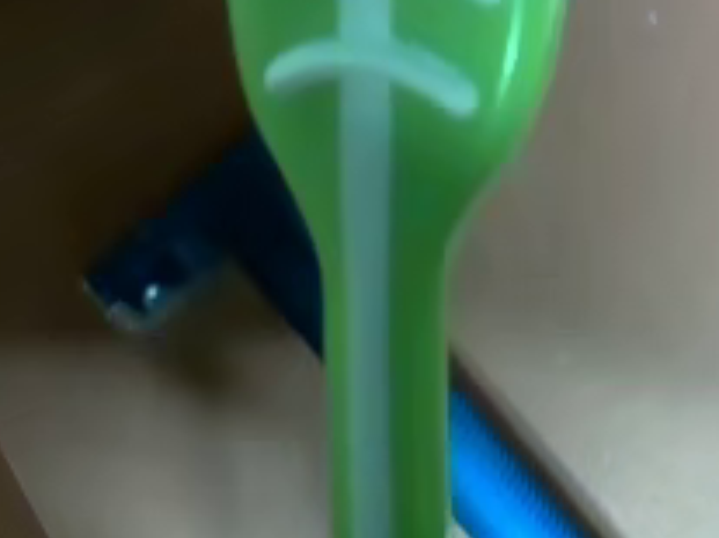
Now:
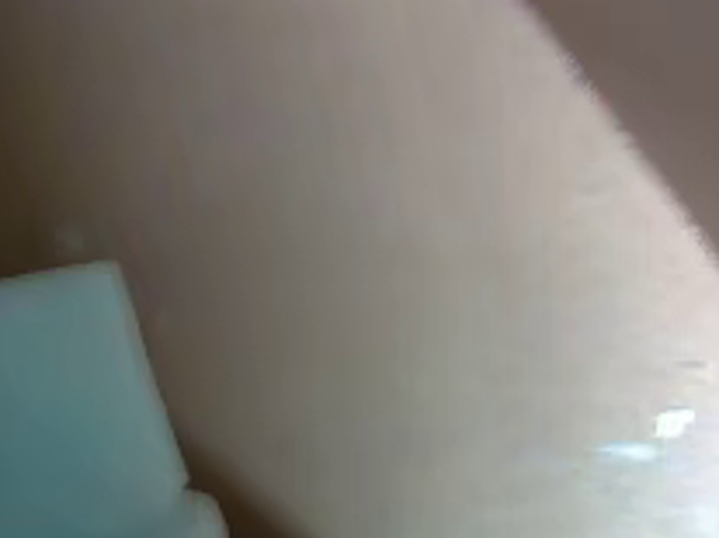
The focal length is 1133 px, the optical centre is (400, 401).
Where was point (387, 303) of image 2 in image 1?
out of view
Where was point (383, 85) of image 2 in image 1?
out of view
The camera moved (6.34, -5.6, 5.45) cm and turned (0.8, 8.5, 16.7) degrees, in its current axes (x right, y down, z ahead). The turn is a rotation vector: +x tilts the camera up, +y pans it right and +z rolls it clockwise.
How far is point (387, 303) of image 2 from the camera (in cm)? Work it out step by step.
In image 1: out of view, so can't triangulate
Depth ≈ 9.9 cm
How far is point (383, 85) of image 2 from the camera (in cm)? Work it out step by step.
In image 1: out of view, so can't triangulate
Depth ≈ 9.7 cm
